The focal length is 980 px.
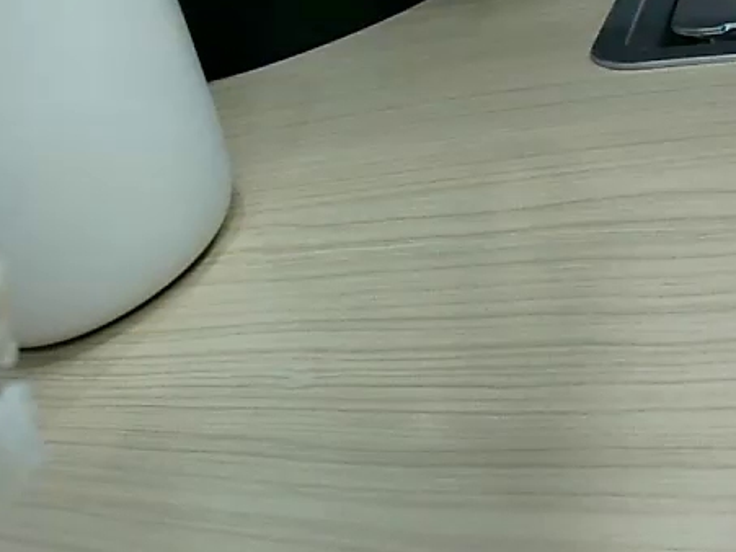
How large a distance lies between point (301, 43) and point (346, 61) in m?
0.035

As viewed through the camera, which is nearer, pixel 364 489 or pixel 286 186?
pixel 364 489

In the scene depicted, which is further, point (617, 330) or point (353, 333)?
point (353, 333)

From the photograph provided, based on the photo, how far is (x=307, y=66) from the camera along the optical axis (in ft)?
1.066

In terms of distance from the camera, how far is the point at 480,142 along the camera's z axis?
0.726 ft

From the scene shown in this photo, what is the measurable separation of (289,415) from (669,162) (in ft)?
0.292

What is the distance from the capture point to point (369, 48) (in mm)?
319

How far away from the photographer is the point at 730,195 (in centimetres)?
16.6

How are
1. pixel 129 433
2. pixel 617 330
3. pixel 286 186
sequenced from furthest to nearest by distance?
pixel 286 186
pixel 129 433
pixel 617 330

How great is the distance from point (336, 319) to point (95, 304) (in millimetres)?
57

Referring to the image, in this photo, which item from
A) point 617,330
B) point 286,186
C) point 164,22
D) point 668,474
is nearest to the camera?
point 668,474

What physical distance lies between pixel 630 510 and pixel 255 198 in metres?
0.147

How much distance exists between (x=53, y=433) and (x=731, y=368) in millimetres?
125

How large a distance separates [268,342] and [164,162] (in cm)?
4.9

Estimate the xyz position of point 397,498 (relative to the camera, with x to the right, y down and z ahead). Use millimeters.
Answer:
(4, 30, 131)

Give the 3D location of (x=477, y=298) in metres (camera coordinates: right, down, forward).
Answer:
(0.019, 0.004, 0.167)

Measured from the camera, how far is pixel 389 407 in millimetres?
149

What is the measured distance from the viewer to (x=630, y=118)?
20.7cm

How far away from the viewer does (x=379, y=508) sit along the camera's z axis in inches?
5.15

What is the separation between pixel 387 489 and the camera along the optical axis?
133 mm

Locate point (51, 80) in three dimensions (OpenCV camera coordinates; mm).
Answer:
(-63, -38, 176)

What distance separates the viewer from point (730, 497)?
109mm

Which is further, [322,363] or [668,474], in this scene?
[322,363]
